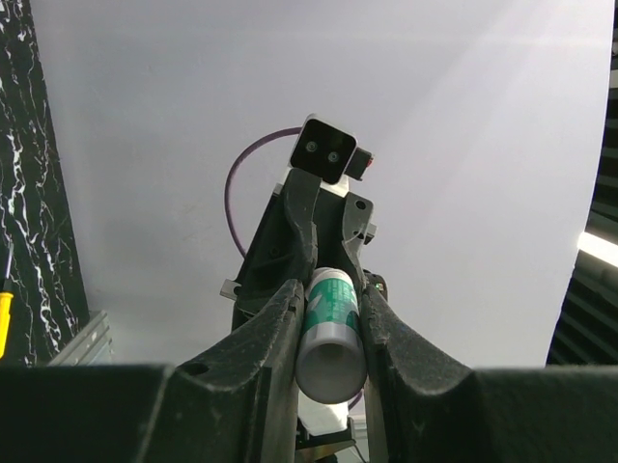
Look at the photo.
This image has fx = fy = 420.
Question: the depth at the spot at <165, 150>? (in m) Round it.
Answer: 0.76 metres or so.

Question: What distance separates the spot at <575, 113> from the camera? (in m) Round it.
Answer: About 0.72 metres from the camera.

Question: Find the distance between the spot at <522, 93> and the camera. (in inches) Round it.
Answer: About 28 inches from the camera.

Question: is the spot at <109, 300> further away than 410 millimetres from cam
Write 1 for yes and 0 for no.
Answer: 1

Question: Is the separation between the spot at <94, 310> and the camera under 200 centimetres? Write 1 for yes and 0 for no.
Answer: 1

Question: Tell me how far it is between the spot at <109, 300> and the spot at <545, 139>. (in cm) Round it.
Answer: ~88 centimetres

